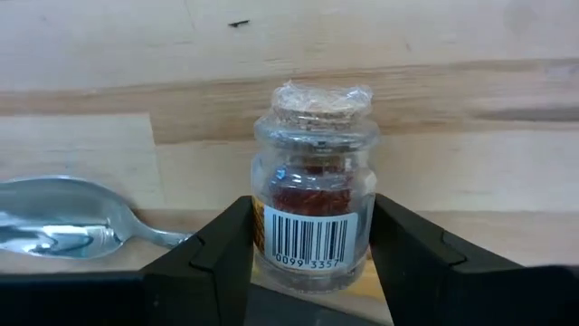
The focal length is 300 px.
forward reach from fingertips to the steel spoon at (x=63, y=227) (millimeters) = 19
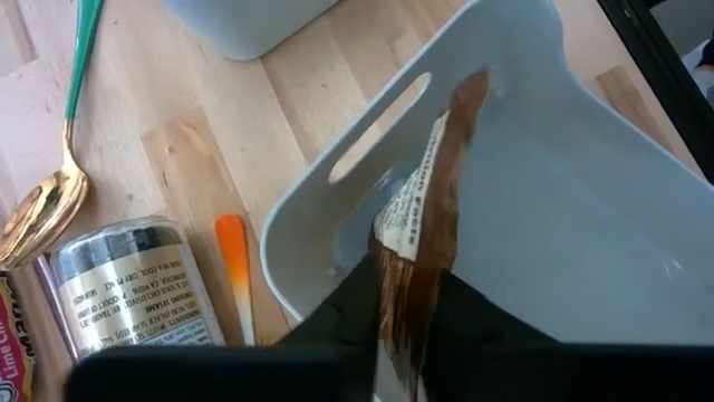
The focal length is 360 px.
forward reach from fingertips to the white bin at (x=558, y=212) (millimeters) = 79
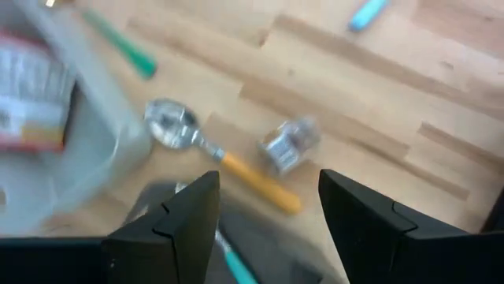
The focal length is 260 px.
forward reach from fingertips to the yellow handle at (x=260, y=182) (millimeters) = 141
